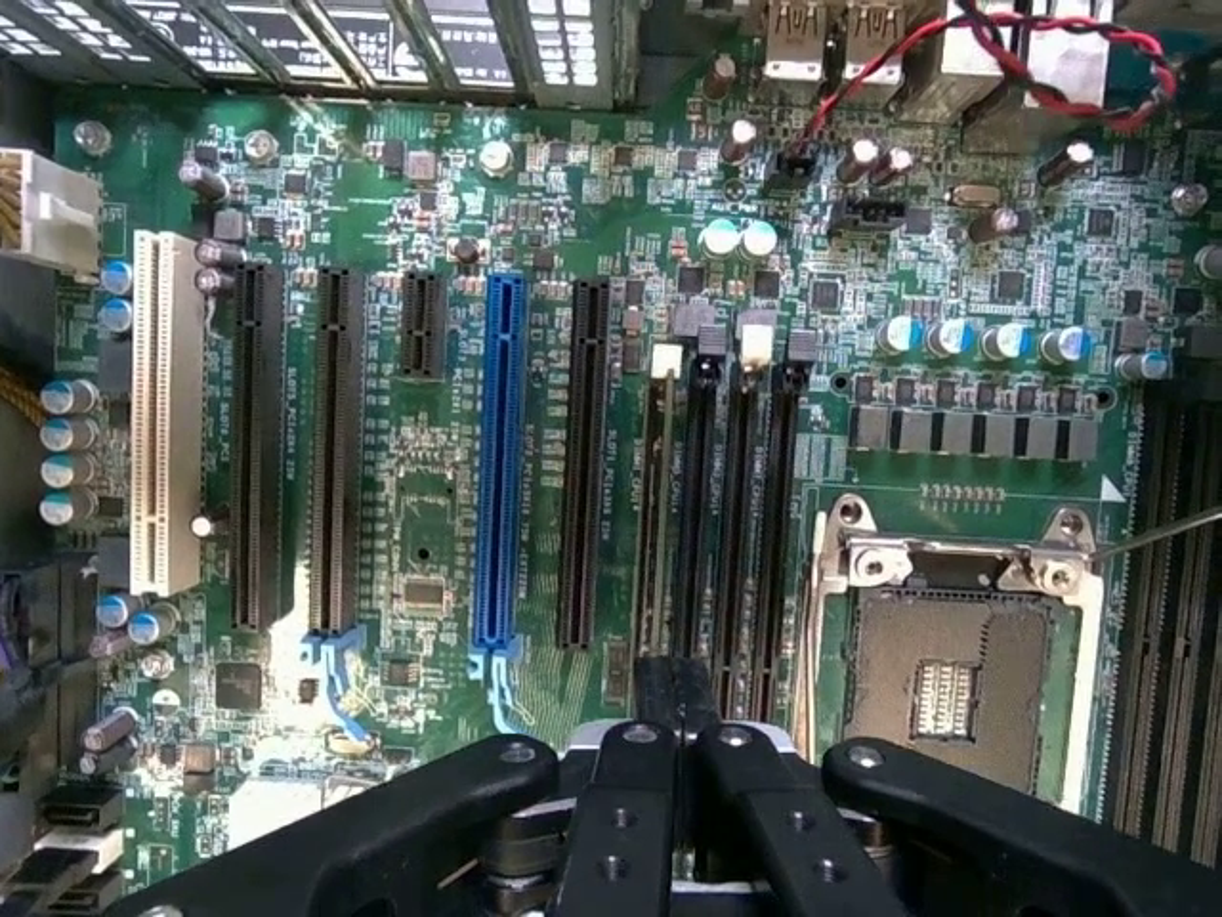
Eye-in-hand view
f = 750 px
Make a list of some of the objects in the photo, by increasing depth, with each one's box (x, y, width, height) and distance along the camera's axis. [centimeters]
- white plastic connector: [0, 147, 101, 130]; 16.5 cm
- white plastic connector: [739, 323, 36, 48]; 16.7 cm
- white plastic connector: [130, 231, 76, 365]; 17.1 cm
- white plastic connector: [649, 344, 35, 36]; 17.4 cm
- green computer motherboard: [57, 75, 1165, 811]; 18.3 cm
- white plastic connector: [34, 827, 90, 48]; 19.1 cm

